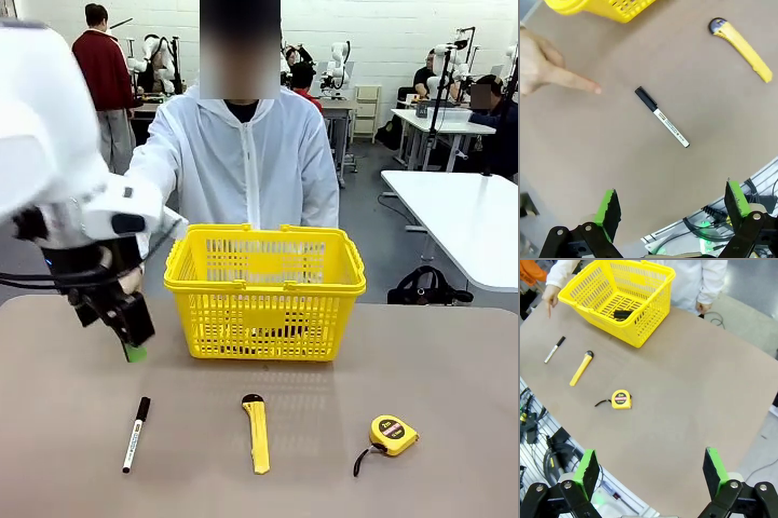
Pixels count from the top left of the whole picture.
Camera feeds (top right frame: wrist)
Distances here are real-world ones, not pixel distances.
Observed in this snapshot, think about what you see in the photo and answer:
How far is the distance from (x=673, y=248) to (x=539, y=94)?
0.562 m

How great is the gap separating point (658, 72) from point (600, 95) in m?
0.118

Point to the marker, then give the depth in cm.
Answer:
(662,116), 34.0 cm

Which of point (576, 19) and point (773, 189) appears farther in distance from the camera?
point (773, 189)

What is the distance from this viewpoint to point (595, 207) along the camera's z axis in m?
0.423

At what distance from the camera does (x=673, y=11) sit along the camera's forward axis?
305 mm

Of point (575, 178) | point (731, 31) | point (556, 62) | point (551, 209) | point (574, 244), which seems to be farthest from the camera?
point (551, 209)

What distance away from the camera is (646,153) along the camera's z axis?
36.8cm

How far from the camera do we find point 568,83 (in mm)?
198

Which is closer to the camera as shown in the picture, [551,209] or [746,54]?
[746,54]

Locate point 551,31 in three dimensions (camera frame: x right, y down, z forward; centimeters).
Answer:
(-21.7, -21.6, 35.7)

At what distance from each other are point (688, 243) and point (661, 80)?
47.5cm

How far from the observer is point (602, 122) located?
37.3 cm

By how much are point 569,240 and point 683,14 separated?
0.357 meters

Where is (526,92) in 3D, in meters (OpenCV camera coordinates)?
(-0.136, -0.040, 0.184)

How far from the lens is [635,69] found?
13.37 inches

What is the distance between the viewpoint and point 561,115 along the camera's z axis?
1.281 feet

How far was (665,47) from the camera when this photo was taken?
321 mm
